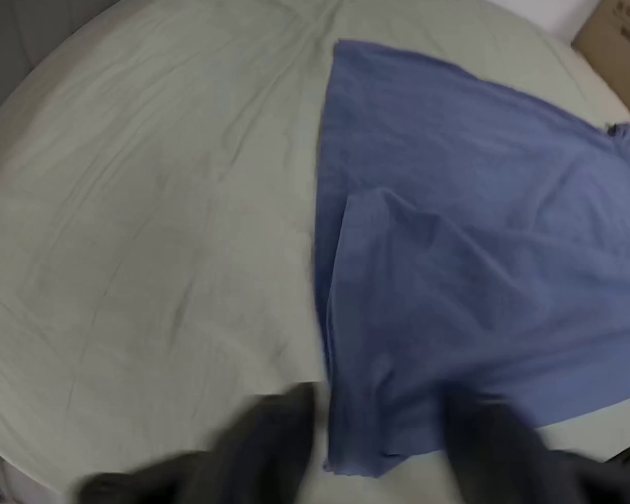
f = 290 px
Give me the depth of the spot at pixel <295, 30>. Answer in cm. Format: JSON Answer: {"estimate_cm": 28.0}
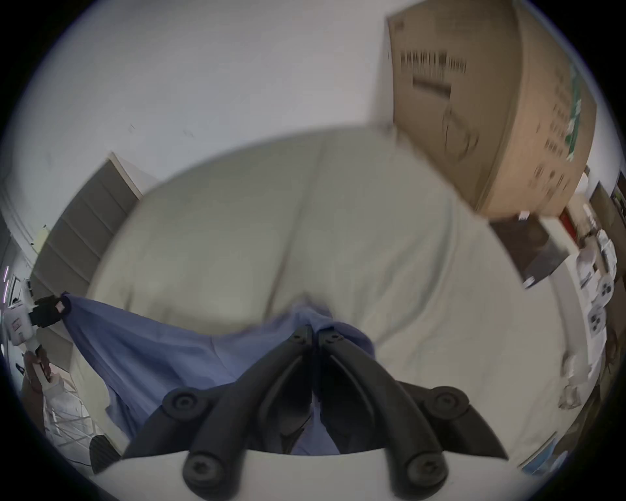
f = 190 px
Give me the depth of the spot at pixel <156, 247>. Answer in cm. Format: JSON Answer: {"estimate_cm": 43.8}
